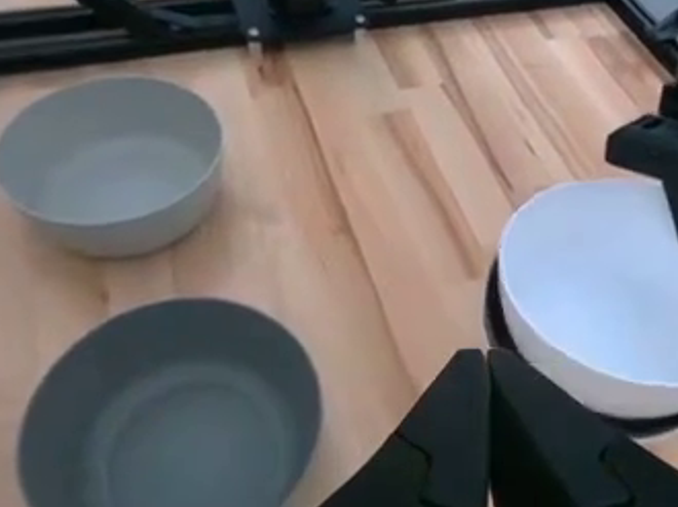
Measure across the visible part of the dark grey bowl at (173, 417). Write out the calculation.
Real size ≈ 15.7 cm
Edges: (29, 407), (321, 407)
Apparent size = 321 - 29 = 292 px
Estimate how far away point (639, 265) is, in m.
0.457
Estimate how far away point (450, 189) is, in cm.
58.0
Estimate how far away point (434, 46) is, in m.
0.715
